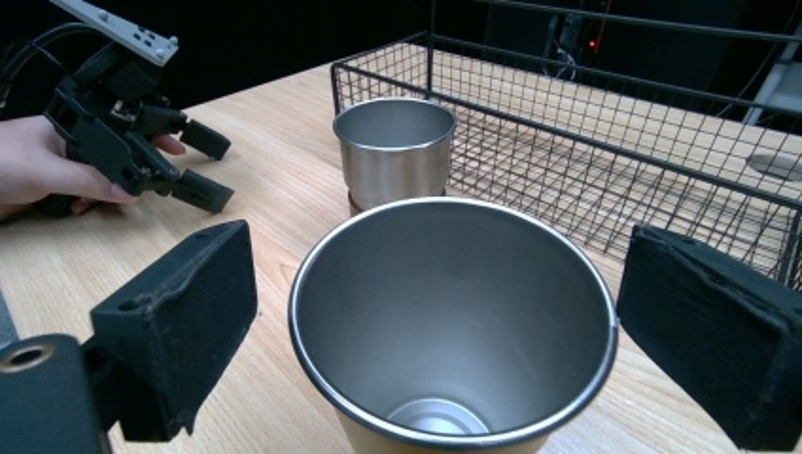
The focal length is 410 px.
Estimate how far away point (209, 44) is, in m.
1.100
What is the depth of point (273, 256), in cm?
29.1
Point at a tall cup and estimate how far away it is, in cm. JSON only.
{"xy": [454, 322], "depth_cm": 16.7}
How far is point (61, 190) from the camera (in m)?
0.287
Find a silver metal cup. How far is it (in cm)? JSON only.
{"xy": [394, 131], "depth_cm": 30.2}
